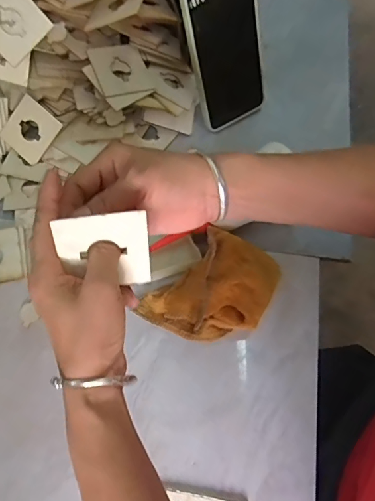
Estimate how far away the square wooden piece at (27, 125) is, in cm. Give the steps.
Edge pixels: (45, 108), (15, 152)
Actual size ≈ 6.4 cm
Apparent size = √((45 − 15)² + (152 − 108)²) = 53 px
Focal length ≈ 410 px
Depth = focal length × actual size / apparent size = 410 × 6.4 / 53 = 49.5 cm
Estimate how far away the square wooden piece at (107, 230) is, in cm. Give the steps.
Edge pixels: (54, 247), (149, 247)
Actual size ≈ 6.5 cm
Apparent size = 149 − 54 = 95 px
Depth = focal length × actual size / apparent size = 410 × 6.5 / 95 = 28.1 cm
